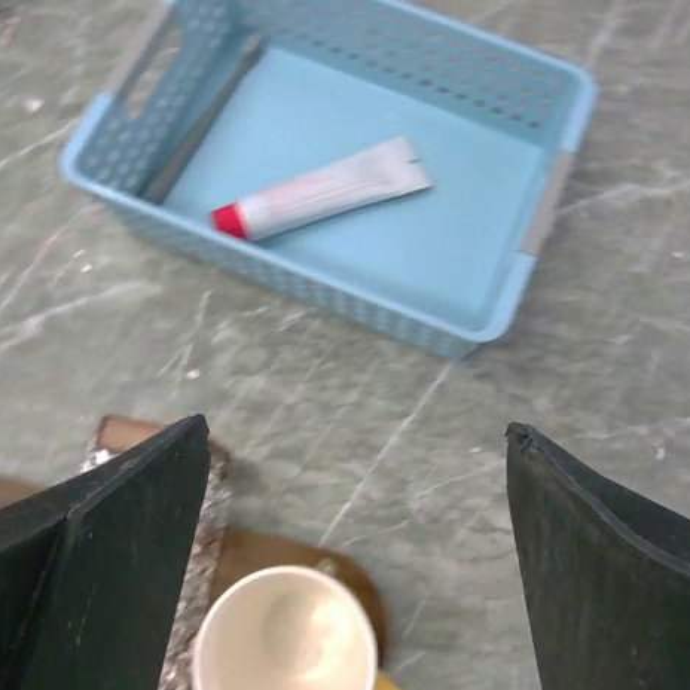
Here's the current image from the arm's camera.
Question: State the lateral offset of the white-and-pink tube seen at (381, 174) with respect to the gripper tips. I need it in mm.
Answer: Right: 7 millimeters

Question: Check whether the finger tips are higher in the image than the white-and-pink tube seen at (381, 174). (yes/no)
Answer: No

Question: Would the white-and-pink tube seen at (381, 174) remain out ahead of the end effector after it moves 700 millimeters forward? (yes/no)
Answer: No

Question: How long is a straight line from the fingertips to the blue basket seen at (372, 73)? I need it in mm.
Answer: About 432 millimeters

